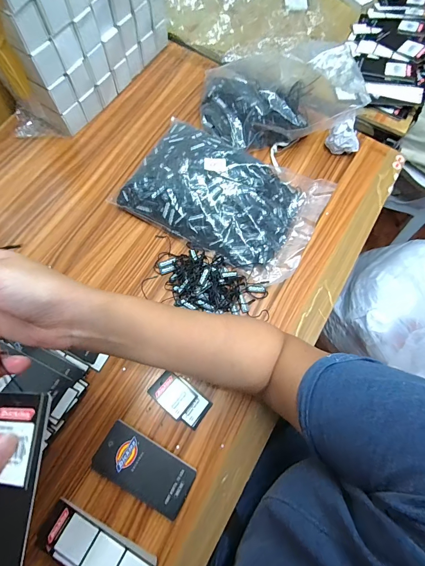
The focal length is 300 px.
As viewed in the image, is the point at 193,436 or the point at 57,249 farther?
the point at 57,249

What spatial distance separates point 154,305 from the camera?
0.814ft

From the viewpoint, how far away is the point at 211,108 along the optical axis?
49.2 cm

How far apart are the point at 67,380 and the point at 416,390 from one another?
0.346m

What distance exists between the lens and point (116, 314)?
22.3 centimetres

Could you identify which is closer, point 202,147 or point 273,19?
point 202,147

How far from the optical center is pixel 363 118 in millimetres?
522

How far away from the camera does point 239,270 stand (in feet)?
1.379

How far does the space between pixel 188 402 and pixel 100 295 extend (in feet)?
0.682

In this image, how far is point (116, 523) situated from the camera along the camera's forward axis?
33.0 centimetres

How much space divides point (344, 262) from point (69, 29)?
0.501 m

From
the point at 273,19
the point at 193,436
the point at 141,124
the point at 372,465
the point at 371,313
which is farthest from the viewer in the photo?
the point at 371,313

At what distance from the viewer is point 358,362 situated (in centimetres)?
25.5

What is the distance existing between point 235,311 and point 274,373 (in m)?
0.129

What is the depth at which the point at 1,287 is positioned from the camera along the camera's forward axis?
0.182 m

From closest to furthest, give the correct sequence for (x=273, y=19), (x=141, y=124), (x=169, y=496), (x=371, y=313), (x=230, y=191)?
1. (x=169, y=496)
2. (x=230, y=191)
3. (x=141, y=124)
4. (x=273, y=19)
5. (x=371, y=313)

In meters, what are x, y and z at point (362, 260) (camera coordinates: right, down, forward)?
(0.564, -0.085, 1.108)

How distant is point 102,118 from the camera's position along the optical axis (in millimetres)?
515

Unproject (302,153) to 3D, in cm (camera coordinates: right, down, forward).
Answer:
(15.3, -22.0, 50.3)

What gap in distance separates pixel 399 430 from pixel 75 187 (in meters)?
0.509

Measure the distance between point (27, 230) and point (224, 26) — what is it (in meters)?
0.514

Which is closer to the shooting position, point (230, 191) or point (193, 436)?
point (193, 436)

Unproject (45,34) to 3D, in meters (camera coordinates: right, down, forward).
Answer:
(-0.211, -0.314, 0.373)
